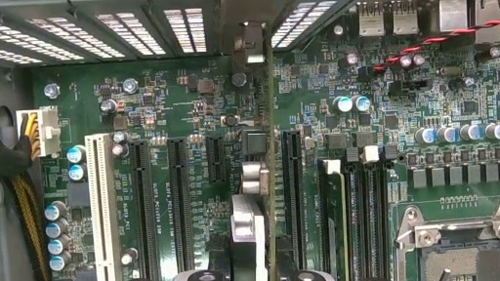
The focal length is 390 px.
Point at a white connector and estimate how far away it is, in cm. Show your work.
Location: (100, 160)
Endpoints: (92, 214), (116, 212)
Size in pixels = √((116 - 92)² + (214 - 212)²) = 24 px
Real size ≈ 1.3 cm
Depth = focal length · real size / size in pixels = 390 · 1.3 / 24 = 21.1 cm
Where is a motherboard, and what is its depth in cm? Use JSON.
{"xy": [401, 179], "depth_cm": 21.6}
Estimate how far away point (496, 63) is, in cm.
21.7
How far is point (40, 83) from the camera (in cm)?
20.5
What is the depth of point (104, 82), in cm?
20.7
